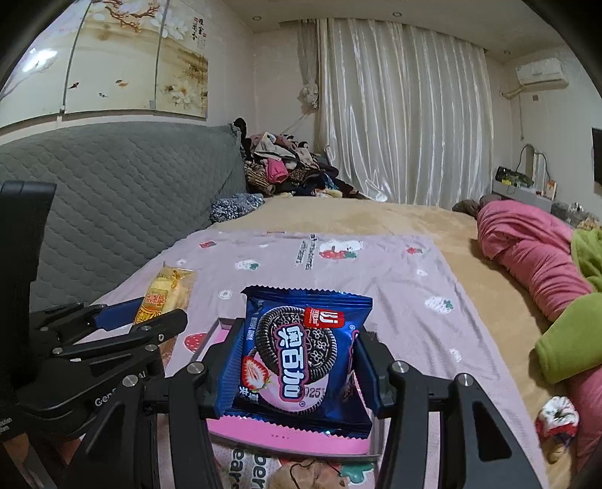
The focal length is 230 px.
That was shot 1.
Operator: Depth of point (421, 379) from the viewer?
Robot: The depth is 6.4 cm.
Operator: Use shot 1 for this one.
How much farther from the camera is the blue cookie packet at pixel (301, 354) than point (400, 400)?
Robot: Something like 3.7 cm.
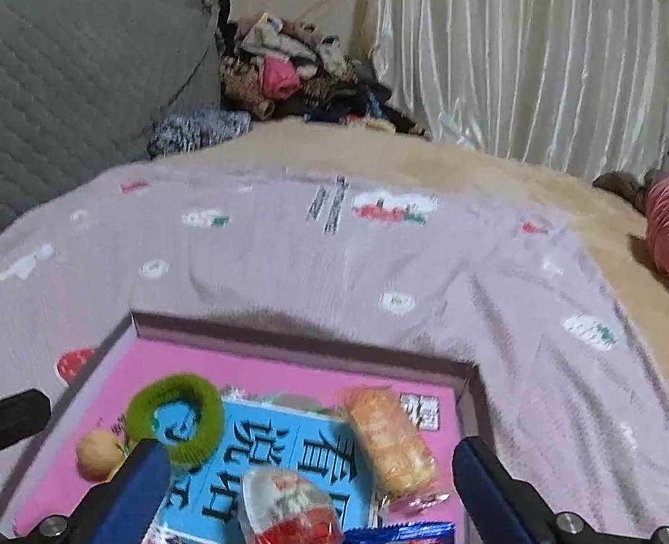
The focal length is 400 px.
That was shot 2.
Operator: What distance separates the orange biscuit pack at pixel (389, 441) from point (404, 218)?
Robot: Straight line: 43.7 cm.
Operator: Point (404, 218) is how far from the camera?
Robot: Its depth is about 61.7 cm.
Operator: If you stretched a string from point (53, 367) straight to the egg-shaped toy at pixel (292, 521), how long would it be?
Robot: Somewhere around 27.1 cm.
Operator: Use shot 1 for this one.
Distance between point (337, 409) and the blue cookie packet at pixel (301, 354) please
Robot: It comes to 3.0 cm.
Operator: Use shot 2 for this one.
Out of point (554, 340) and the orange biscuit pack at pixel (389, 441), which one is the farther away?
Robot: Point (554, 340) is the more distant one.
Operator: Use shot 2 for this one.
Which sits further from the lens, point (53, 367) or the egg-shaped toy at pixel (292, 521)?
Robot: Point (53, 367), it's more distant.
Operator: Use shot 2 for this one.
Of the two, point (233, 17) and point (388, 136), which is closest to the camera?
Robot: It's point (388, 136).
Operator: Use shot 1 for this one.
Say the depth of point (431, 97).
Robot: It's roughly 175.3 cm from the lens.
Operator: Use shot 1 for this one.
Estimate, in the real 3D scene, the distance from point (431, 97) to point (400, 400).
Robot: They're about 291.1 cm apart.
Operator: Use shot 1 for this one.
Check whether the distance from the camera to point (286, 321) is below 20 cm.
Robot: Yes.
